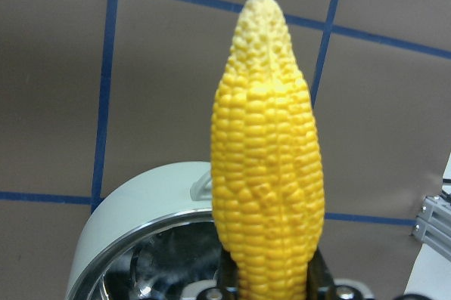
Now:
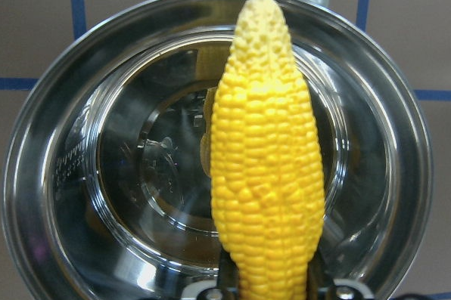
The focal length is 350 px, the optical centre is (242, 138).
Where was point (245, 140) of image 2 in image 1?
moved
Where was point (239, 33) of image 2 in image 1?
moved
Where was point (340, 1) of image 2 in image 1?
hidden
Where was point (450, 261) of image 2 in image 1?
out of view
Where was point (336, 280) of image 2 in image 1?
on the gripper
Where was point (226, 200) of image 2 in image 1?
moved
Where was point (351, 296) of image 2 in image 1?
on the gripper
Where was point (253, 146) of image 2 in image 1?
moved
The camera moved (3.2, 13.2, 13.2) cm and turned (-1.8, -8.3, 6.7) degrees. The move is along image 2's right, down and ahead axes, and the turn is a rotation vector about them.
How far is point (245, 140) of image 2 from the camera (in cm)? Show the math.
Same point in image 1: it moved, so can't triangulate
Depth by eye: about 12.7 cm
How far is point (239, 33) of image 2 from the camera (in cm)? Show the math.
Same point in image 1: it moved, so can't triangulate
Depth by eye: about 13.3 cm
